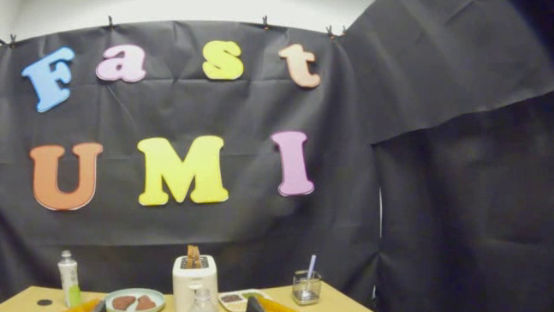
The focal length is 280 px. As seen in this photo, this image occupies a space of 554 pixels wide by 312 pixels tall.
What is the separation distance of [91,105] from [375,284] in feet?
5.309

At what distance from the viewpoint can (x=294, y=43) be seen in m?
1.395

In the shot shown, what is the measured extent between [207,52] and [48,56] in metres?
0.757

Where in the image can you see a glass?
[306, 285]

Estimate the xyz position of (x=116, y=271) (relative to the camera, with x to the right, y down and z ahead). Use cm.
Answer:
(-55.6, 48.0, 78.9)

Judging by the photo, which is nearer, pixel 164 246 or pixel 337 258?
pixel 164 246

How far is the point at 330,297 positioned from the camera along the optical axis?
31.94 inches

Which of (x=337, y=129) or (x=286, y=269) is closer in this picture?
(x=286, y=269)

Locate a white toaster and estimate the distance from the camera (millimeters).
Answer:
(194, 281), 627 millimeters

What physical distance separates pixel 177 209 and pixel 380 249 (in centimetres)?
99.1

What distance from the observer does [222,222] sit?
989 mm

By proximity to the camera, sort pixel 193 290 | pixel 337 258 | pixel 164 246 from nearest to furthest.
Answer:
pixel 193 290
pixel 164 246
pixel 337 258

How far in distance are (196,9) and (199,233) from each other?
128.4cm

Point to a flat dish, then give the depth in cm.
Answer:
(235, 299), 75.4 cm

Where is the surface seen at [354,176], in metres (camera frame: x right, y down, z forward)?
(0.371, 0.094, 1.271)

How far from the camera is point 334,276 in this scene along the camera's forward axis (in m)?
1.121

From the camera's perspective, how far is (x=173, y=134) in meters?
1.018

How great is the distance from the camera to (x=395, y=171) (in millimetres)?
1210

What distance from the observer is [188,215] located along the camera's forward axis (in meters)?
0.954

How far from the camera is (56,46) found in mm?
903

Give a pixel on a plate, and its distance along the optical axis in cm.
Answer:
(135,302), 63.3 cm
